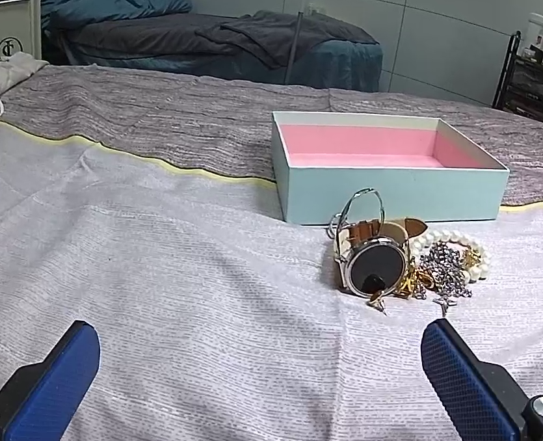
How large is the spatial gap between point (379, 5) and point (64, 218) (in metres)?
1.612

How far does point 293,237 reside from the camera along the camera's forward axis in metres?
0.290

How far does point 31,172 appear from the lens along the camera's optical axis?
321 mm

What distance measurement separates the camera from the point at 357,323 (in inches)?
8.39

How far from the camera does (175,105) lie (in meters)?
0.542

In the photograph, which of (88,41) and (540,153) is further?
(88,41)

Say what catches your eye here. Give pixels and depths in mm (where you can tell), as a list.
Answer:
- pearl string (465, 240)
- watch (374, 266): 235 mm
- silver bangle (358, 207)

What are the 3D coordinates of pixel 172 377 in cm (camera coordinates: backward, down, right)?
(-17.8, 7.6, -4.7)

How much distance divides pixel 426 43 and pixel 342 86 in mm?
572

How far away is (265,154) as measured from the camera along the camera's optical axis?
1.414ft

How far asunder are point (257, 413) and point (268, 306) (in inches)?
2.59

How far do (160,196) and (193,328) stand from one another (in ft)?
0.447

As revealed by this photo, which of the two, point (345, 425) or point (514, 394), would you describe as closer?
point (514, 394)

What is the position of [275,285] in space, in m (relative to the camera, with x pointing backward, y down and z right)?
(-0.230, 0.038, 0.002)

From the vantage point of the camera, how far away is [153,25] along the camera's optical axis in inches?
55.09

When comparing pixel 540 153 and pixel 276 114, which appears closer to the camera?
pixel 276 114

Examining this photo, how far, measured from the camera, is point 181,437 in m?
0.159

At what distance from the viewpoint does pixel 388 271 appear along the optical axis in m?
0.237
